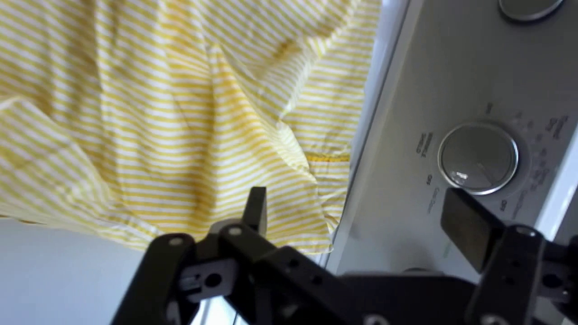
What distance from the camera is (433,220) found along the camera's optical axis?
0.350 metres

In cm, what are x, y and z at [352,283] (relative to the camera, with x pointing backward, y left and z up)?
(-9.4, -1.7, -3.4)

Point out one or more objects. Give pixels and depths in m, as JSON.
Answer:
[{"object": "control panel", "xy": [402, 136], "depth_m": 0.372}, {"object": "knob", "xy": [478, 157], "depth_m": 0.319}]

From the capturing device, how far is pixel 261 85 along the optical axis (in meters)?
0.337

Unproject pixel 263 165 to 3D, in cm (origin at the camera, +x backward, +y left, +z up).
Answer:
(-36.1, 3.1, -0.2)

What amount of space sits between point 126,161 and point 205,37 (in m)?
0.136

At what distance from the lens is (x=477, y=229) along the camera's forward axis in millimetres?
131

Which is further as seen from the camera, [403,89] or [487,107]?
[403,89]

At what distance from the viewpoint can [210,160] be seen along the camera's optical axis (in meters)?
0.336

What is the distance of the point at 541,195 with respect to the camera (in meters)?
0.292

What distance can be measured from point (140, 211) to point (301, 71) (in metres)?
0.213

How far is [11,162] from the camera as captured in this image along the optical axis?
24.4cm

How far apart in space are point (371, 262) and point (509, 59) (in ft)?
0.842

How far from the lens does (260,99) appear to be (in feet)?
1.117

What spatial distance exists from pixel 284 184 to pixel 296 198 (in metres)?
0.024

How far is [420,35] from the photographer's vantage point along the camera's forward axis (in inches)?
14.14

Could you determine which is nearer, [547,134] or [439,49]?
[547,134]

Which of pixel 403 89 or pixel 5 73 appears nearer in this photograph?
pixel 5 73
